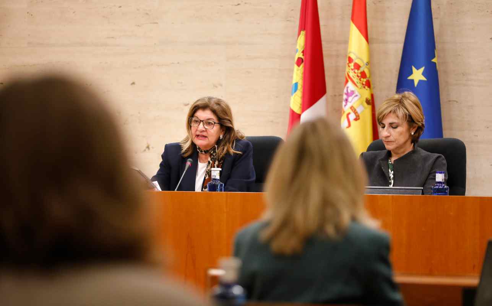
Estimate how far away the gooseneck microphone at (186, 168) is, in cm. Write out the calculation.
Edges: (190, 158), (177, 190)
Real span parallel to the image plane ≈ 23.8 cm
Span in pixels = √((190 - 177)² + (190 - 158)²) = 35 px
Focal length ≈ 1160 px
Distance from the camera = focal length × real span / span in pixels = 1160 × 23.8 / 35 = 788.8 cm
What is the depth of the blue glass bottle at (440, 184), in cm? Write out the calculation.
Edges: (440, 171), (440, 195)
Real span parallel to the image plane ≈ 15.5 cm
Span in pixels = 195 - 171 = 24 px
Distance from the camera = focal length × real span / span in pixels = 1160 × 15.5 / 24 = 749.2 cm
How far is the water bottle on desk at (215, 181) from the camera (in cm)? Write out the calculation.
Edges: (215, 167), (215, 191)
Real span parallel to the image plane ≈ 15.9 cm
Span in pixels = 191 - 167 = 24 px
Distance from the camera = focal length × real span / span in pixels = 1160 × 15.9 / 24 = 768.5 cm
